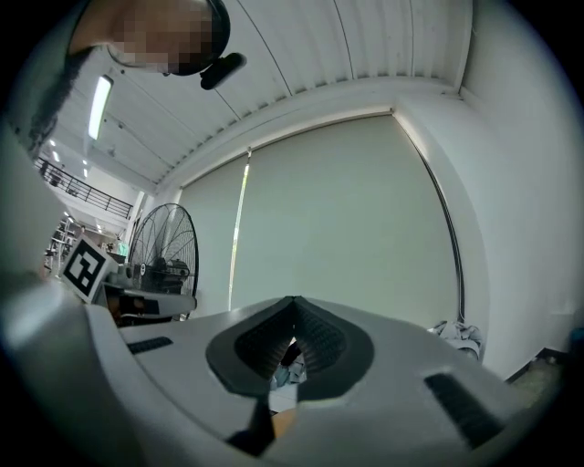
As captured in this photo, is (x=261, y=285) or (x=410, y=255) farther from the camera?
(x=261, y=285)

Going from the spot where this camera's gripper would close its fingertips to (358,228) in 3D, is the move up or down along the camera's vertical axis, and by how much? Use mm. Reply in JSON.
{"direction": "up", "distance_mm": 60}

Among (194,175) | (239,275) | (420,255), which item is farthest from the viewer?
(194,175)

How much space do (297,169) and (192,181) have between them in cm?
209.6

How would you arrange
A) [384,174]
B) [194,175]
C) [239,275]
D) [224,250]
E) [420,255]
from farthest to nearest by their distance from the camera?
[194,175] > [224,250] > [239,275] > [384,174] > [420,255]

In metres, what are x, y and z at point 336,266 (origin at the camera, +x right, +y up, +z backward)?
(0.289, -0.255, -0.897)

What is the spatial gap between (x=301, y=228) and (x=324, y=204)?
0.260 metres

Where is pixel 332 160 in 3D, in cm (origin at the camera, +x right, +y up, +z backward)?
(35.3, 62.6, -115.5)

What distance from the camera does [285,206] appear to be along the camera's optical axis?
118.5 cm

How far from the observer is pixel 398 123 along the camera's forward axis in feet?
3.342

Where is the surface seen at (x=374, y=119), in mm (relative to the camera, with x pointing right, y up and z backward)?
(877, 1193, -1130)

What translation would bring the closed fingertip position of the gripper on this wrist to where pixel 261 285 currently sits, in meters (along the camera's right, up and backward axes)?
(-0.254, -0.403, -0.938)

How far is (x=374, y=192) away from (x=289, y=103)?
1.389 m

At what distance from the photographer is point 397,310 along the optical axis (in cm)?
67.5

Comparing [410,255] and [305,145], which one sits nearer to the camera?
[410,255]

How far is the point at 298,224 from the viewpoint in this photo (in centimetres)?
108.7

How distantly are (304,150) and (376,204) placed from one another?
910mm

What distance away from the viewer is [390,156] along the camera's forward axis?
97.1cm

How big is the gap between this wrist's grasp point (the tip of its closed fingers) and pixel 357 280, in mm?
878

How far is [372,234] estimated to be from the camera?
0.869 meters

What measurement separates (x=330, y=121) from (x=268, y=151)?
0.799 metres

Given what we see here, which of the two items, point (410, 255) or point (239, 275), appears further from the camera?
point (239, 275)

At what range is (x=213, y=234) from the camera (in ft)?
4.715

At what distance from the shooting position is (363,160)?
3.446 ft

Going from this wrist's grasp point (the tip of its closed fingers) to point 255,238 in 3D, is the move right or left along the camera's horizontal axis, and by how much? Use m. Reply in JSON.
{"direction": "left", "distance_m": 0.341}

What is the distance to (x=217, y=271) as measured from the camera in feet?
4.103

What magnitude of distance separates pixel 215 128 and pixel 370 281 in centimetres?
257.1
